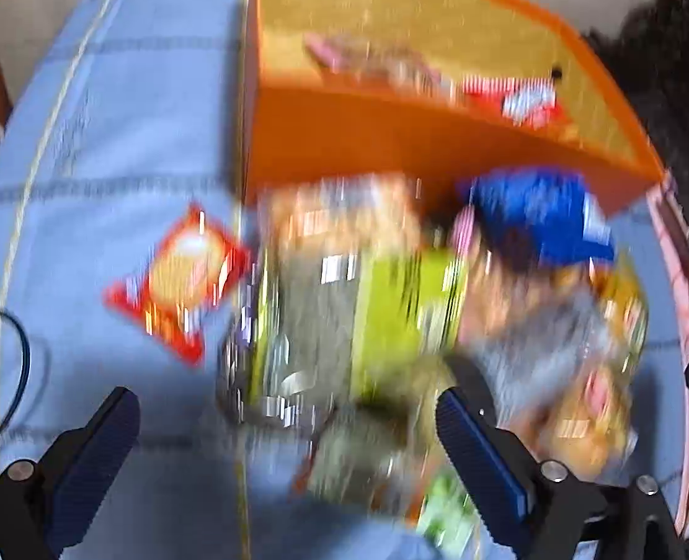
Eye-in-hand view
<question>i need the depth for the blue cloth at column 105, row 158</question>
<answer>roughly 0.222 m</answer>
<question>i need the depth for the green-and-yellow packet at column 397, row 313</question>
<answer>roughly 0.174 m</answer>
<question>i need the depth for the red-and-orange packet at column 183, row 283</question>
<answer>roughly 0.188 m</answer>
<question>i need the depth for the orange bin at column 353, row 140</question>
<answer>roughly 0.186 m</answer>
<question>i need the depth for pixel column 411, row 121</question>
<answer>roughly 0.174 m</answer>
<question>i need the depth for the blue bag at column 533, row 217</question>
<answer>roughly 0.168 m</answer>
